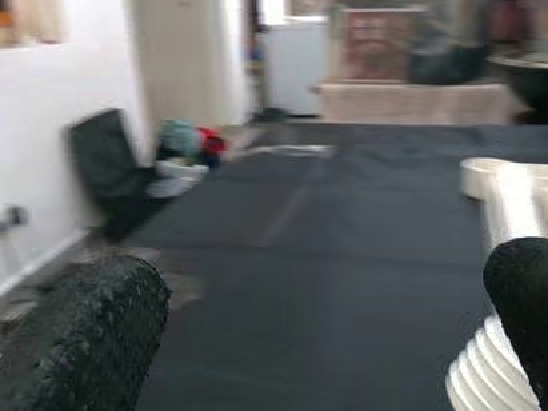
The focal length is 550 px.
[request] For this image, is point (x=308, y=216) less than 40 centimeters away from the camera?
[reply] No
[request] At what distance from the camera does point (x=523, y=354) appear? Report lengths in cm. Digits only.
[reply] 8.9
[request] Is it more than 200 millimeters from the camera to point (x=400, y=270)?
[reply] Yes
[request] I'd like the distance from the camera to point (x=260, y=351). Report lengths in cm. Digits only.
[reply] 33.6
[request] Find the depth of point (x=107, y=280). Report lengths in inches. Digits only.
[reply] 3.2
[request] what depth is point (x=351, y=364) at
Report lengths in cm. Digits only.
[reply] 31.9
